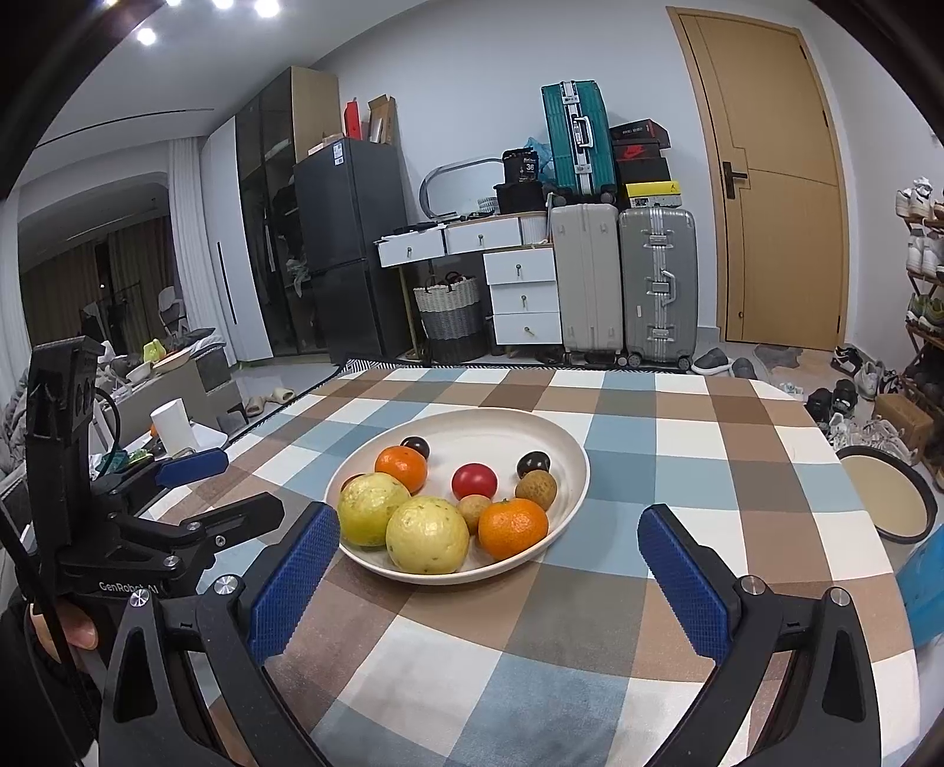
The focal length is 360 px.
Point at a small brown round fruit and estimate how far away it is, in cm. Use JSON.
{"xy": [536, 485], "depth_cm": 22.7}
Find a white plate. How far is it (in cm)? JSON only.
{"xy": [493, 438], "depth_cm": 32.5}
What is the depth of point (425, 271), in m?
2.07
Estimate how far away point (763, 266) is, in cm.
145.6
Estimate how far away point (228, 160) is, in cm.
174.6
